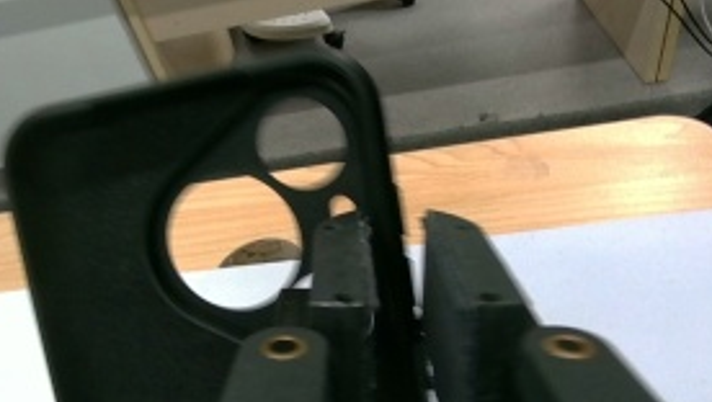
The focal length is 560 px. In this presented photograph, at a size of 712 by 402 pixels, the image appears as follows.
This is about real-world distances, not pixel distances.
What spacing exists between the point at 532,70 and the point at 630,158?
1.30 m

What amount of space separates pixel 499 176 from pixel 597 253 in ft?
0.28

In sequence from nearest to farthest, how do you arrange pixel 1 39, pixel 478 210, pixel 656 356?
pixel 656 356 < pixel 478 210 < pixel 1 39

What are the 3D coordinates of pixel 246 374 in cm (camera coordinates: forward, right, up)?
(6.1, -1.2, -1.9)

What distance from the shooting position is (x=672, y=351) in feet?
0.64

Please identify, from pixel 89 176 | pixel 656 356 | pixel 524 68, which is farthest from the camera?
pixel 524 68

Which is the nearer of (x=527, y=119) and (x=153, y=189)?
(x=153, y=189)

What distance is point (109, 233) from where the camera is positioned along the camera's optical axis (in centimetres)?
9.5

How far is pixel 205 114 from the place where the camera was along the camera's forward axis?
0.303ft

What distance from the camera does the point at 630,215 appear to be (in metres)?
0.27

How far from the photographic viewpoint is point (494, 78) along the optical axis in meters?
1.53

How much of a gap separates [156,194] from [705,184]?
27.5 cm

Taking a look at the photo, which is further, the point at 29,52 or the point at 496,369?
the point at 29,52

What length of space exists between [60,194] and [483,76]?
5.056 ft

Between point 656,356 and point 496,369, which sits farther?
point 656,356

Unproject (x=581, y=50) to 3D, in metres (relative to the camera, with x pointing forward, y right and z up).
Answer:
(1.545, 0.611, 0.408)

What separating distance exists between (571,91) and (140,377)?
1.47 m

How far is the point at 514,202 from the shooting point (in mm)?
290

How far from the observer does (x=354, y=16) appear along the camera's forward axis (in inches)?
78.34

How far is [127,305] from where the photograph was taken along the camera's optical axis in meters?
0.10

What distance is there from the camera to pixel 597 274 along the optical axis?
8.83 inches

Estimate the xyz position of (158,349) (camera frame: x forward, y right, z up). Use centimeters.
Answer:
(9.6, -3.5, -2.6)

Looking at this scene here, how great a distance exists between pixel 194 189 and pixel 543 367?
1.052 feet
